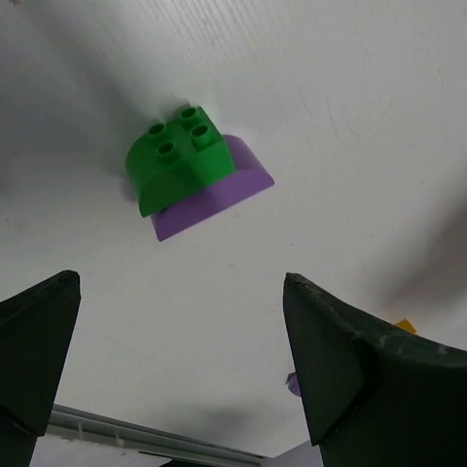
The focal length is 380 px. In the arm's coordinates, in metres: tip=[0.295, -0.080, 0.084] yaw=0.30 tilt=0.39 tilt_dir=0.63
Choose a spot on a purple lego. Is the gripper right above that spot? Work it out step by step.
Purple lego: at (251, 179)
Spot straight below the gripper: (150, 215)
Offset right in the picture ≈ 0.050 m
Offset up in the picture ≈ 0.010 m
Picture right, in the arm's axes = (cos(yaw), sin(yaw)) = (cos(0.30), sin(0.30)) = (0.955, 0.296)
Picture up, in the arm's axes = (-sin(yaw), cos(yaw)) = (-0.296, 0.955)
Move = offset right × picture right + offset up × picture up = 0.050 × (0.955, 0.296) + 0.010 × (-0.296, 0.955) = (0.045, 0.024) m
New position = tip + move = (0.295, -0.080) + (0.045, 0.024) = (0.340, -0.056) m
Length of the move = √(0.045² + 0.024²) = 0.051 m
Lined up (within 0.02 m)? 0.051 ≥ 0.02, so no
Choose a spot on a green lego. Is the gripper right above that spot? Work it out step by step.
Green lego: at (182, 156)
Spot straight below the gripper: (150, 215)
Offset right in the picture ≈ 0.018 m
Offset up in the picture ≈ 0.027 m
Picture right, in the arm's axes = (cos(yaw), sin(yaw)) = (cos(0.30), sin(0.30)) = (0.955, 0.296)
Picture up, in the arm's axes = (-sin(yaw), cos(yaw)) = (-0.296, 0.955)
Move = offset right × picture right + offset up × picture up = 0.018 × (0.955, 0.296) + 0.027 × (-0.296, 0.955) = (0.009, 0.031) m
New position = tip + move = (0.295, -0.080) + (0.009, 0.031) = (0.304, -0.049) m
Length of the move = √(0.009² + 0.031²) = 0.032 m
Lined up (within 0.02 m)? 0.032 ≥ 0.02, so no
